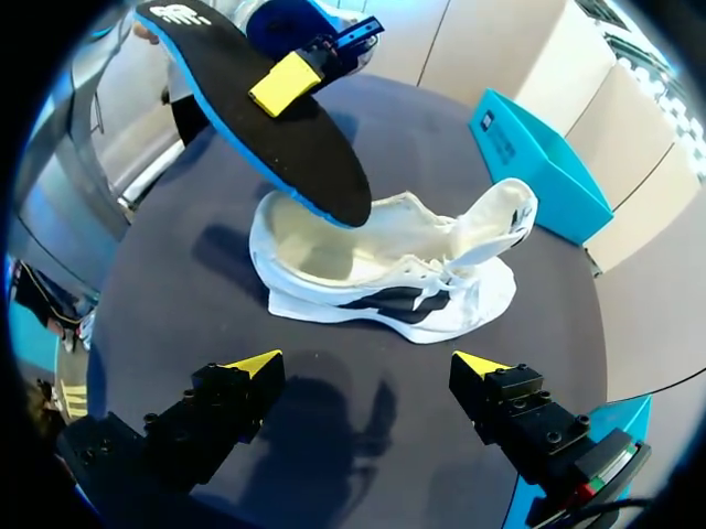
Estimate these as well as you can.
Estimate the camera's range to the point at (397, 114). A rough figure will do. approx. 18 inches
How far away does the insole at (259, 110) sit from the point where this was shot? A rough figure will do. approx. 3 inches
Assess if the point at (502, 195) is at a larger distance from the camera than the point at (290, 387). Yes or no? no
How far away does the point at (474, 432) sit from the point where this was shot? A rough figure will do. approx. 8 inches
